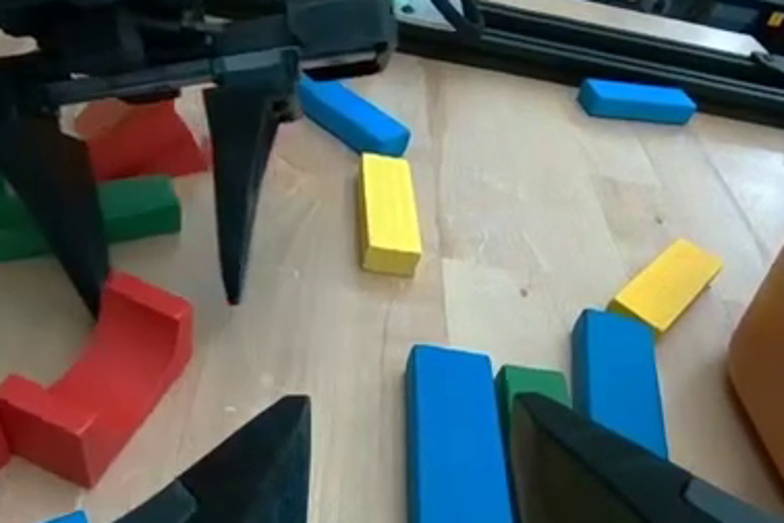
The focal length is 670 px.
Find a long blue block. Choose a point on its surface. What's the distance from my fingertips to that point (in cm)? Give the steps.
Where the fingertips would meet: at (409, 422), depth ≈ 10.9 cm
Long blue block: at (627, 100), depth ≈ 43.4 cm
Ahead = object depth - fingertip depth = 43.4 - 10.9 = 32.5 cm
Right of the fingertips ≈ 17.3 cm
Down from the fingertips ≈ -15.2 cm
Straight-line distance = √(ahead² + right² + down²) = √(32.5² + 17.3² + (-15.2)²) = 39.8 cm
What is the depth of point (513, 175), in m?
0.372
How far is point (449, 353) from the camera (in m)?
0.247
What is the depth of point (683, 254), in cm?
32.2
